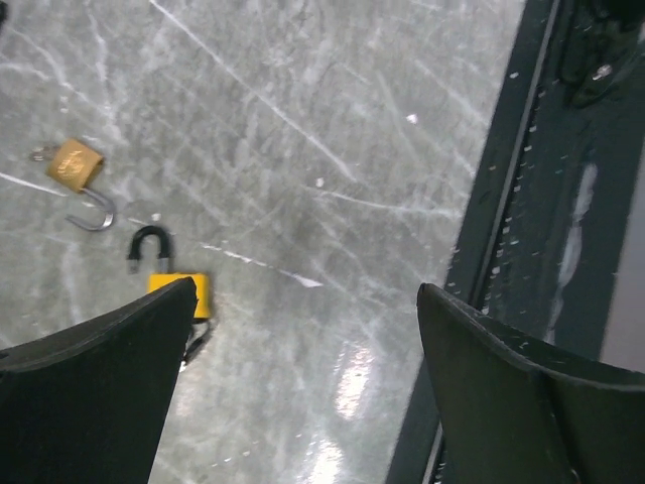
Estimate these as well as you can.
the point at (169, 147) z distance from camera = 34 cm
distance from camera to the point at (109, 113) = 34 cm
the point at (111, 161) → the point at (61, 171) length = 4 cm
the point at (298, 44) distance from viewpoint = 36 cm
